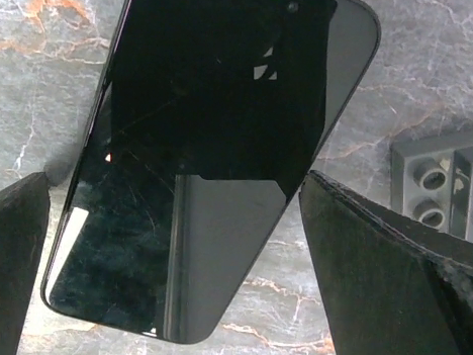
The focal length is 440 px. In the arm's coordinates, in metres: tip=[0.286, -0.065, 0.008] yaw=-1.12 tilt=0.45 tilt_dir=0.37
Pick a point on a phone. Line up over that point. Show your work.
Phone: at (245, 45)
Spot straight below the gripper: (174, 179)
Error right in the picture ≈ 0.021 m
Error up in the picture ≈ 0.046 m
Picture right, in the arm's axes = (cos(yaw), sin(yaw)) = (cos(-1.12), sin(-1.12)) = (0.436, -0.900)
Picture up, in the arm's axes = (-sin(yaw), cos(yaw)) = (0.900, 0.436)
Move = error right · picture right + error up · picture up = 0.021 · (0.436, -0.900) + 0.046 · (0.900, 0.436) = (0.051, 0.001) m
New position = tip + move = (0.286, -0.065) + (0.051, 0.001) = (0.337, -0.064) m
Length of the move = √(0.051² + 0.001²) = 0.051 m
Lined up to begin with (within 0.02 m)? 0.051 ≥ 0.02, so no
